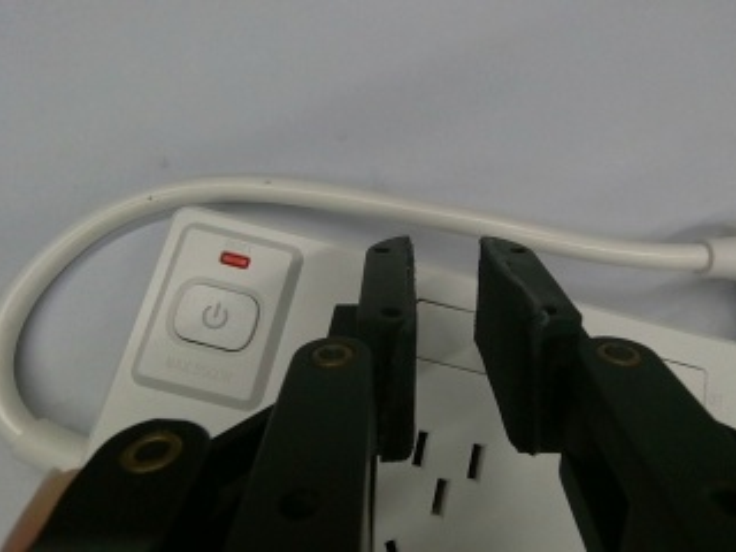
Input: Depth to the small red indicator at pixel <235, 258>, please. I need it in centimeters.
Output: 11.9 cm
Input: Compared to the point at <334, 516>, how much farther from the lens is the point at <638, 217>, in centimeters?
Output: 10.0 cm
Input: what is distance between the point at <270, 219> and the small red indicator at pixel <235, 258>
I need it in centimeters.
Output: 3.3 cm
Input: How far off is the point at <226, 422> from whoever took this picture, in centimeters?
Output: 11.1 cm
Input: Which sits closer to the camera, the point at <468, 385> or the point at <270, 219>, in this frame?
Output: the point at <468, 385>
Input: Depth of the point at <408, 118> from the viewer, in centimeters?
Output: 15.6 cm
Input: Does the point at <511, 155> fall at a range of less than 7 cm from the camera? Yes or no?
Output: no
